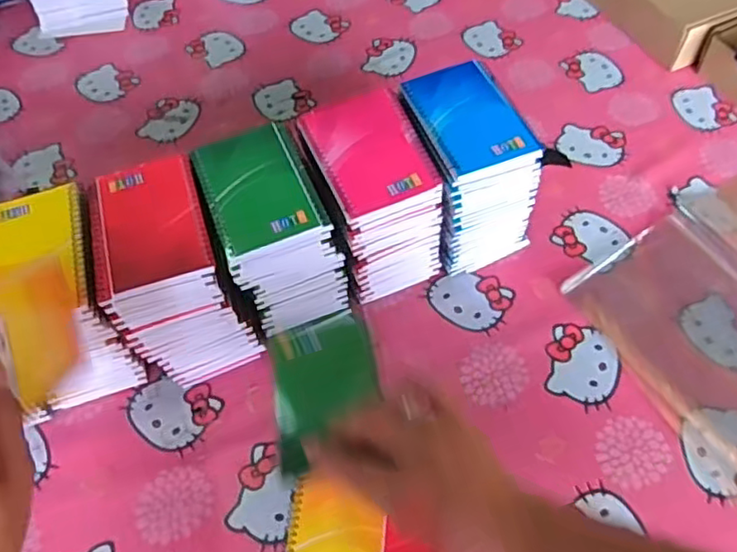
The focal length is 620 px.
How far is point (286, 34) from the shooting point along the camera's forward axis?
3.091ft

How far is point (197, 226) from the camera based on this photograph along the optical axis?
20.87 inches

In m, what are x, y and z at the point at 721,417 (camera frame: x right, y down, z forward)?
(0.332, 0.132, 0.595)

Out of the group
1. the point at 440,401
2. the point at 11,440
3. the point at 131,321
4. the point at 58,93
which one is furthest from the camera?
the point at 58,93

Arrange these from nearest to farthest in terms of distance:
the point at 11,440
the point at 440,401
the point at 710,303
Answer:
the point at 11,440 < the point at 440,401 < the point at 710,303

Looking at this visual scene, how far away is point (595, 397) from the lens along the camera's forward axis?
0.615m

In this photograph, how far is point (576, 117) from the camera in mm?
815

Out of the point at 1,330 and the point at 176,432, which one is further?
the point at 176,432

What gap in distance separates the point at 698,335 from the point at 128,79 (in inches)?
32.00

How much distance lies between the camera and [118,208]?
542 millimetres

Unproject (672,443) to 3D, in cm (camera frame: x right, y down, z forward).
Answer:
(28.1, 15.3, 58.9)

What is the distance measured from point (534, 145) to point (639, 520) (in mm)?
339

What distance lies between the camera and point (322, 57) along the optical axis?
0.910 meters

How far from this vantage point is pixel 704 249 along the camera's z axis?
0.705m

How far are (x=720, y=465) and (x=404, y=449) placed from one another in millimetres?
346

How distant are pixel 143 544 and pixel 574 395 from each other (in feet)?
1.359

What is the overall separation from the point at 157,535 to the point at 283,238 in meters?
0.282

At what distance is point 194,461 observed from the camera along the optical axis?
0.599 m

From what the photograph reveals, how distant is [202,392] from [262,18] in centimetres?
62.1

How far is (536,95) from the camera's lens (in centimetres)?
84.1

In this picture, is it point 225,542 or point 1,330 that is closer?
point 1,330

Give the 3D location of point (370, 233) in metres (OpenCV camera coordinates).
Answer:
(0.003, -0.040, 0.569)

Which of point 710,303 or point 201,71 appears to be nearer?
point 710,303
